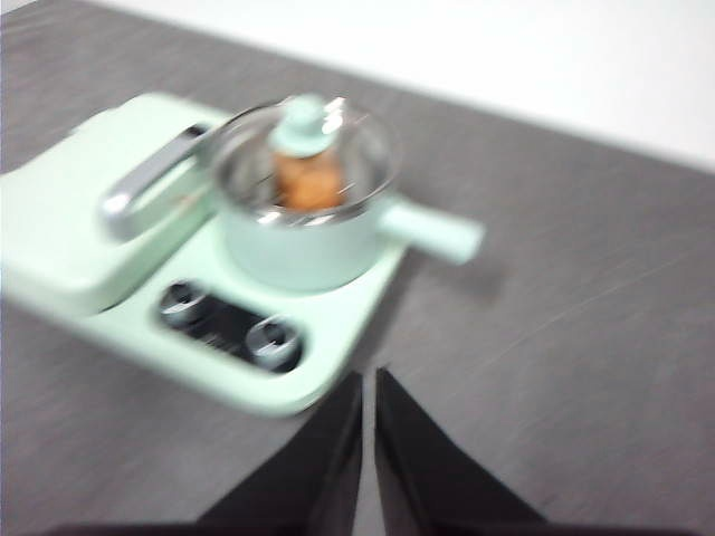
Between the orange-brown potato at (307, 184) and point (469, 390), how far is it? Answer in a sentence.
A straight line from point (469, 390) to the orange-brown potato at (307, 184) would be 0.227 m long.
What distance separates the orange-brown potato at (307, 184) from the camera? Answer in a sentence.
The orange-brown potato at (307, 184) is at a depth of 0.412 m.
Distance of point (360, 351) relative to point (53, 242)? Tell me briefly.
The straight-line distance between point (53, 242) and point (360, 351) is 0.272 m.
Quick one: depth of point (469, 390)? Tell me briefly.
The picture puts point (469, 390) at a depth of 0.445 m.
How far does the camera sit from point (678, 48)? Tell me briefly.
The camera is separated from point (678, 48) by 0.631 m.
